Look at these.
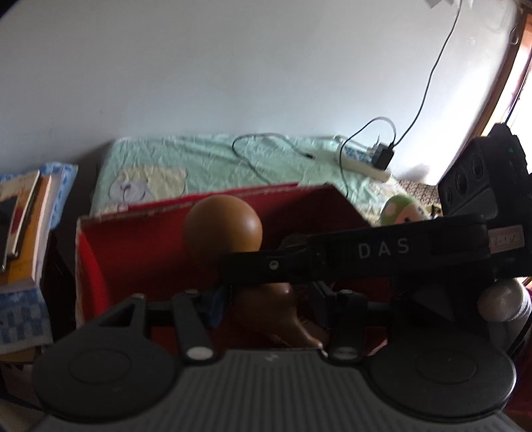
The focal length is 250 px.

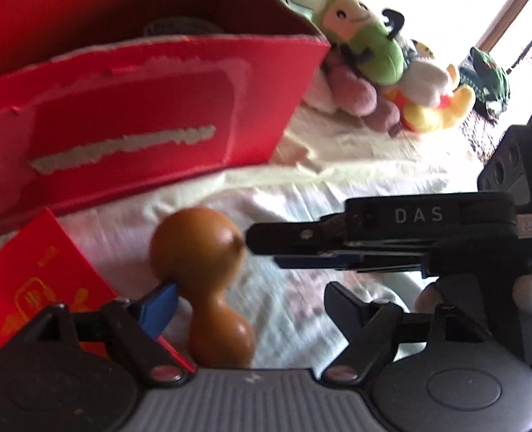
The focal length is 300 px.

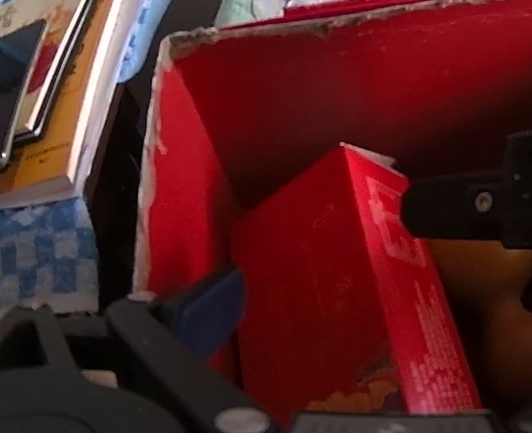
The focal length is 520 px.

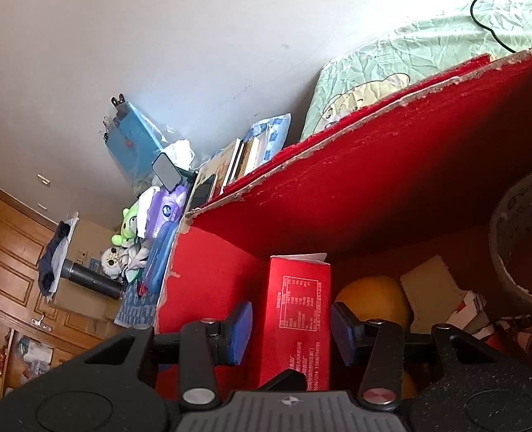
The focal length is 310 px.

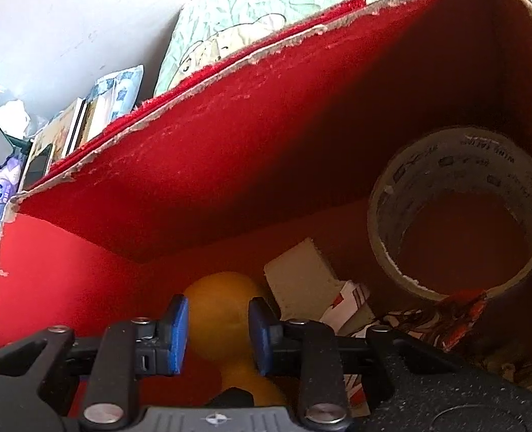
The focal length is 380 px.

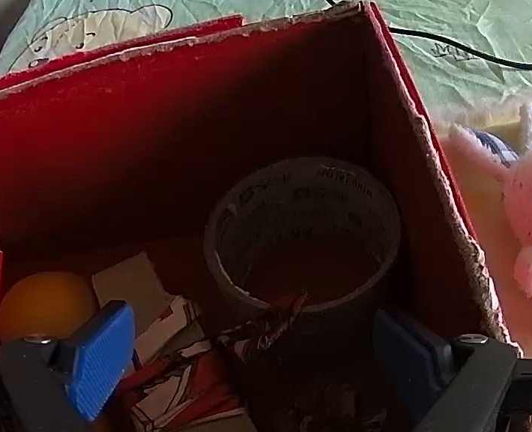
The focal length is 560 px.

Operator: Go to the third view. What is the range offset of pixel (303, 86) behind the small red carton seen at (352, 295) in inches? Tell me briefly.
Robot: My estimate is 1.3 inches.
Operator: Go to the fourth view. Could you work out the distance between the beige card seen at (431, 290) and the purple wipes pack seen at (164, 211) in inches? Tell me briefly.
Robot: Close to 24.4 inches.
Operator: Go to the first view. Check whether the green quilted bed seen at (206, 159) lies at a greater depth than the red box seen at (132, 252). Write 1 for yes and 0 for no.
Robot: 1
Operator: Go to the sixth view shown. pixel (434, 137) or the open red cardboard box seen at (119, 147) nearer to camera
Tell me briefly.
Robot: Closer: pixel (434, 137)
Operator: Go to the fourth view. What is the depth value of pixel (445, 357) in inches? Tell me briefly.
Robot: Maybe 2.4 inches.
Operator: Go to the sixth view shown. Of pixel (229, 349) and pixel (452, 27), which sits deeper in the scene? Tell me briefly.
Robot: The more distant is pixel (452, 27).
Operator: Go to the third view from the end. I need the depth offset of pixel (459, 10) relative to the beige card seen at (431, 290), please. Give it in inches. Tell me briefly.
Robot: It's 6.2 inches deeper.
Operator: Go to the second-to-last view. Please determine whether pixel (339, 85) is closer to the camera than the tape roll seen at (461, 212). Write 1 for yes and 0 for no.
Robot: 1
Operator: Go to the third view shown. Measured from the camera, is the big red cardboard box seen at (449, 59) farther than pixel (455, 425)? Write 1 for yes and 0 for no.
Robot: 1
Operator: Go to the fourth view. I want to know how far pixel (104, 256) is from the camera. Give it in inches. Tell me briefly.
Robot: I'd say 36.1 inches.
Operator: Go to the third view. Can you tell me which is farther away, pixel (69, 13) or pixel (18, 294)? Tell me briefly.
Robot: Farther: pixel (69, 13)
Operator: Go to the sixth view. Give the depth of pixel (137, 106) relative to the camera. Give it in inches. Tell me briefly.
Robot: Depth: 9.1 inches.
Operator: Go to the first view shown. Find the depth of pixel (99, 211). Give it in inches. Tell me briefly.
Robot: The depth is 12.8 inches.
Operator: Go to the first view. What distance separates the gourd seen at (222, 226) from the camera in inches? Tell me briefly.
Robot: 5.2 inches, roughly.
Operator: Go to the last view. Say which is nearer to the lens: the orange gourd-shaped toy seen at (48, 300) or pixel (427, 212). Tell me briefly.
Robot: Pixel (427, 212).
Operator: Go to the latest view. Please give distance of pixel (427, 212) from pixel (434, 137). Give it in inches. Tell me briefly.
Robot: About 0.9 inches.
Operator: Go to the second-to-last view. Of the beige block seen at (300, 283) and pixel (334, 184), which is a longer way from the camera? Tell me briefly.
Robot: That's pixel (334, 184).
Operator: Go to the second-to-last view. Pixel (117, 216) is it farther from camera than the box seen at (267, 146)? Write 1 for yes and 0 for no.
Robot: 1
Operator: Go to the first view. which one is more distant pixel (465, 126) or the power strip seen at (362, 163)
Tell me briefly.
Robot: It's pixel (465, 126).
